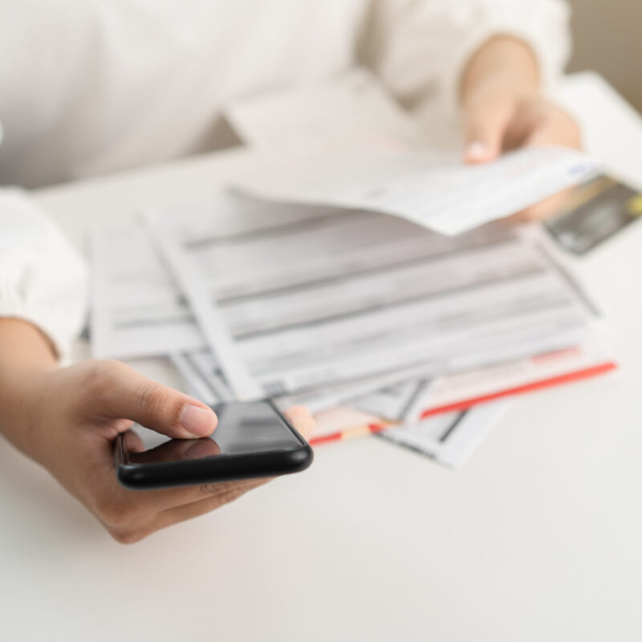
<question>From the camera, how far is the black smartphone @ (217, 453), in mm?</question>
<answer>413 mm</answer>
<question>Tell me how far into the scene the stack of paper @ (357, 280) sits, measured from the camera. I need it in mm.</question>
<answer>588 mm</answer>
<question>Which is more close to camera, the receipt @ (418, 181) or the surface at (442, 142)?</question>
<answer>the receipt @ (418, 181)</answer>
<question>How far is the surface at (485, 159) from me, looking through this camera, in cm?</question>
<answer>61.1 cm</answer>
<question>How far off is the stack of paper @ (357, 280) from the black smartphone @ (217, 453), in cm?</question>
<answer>19.8 cm</answer>
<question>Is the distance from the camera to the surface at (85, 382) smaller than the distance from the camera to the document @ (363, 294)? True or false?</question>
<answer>true</answer>
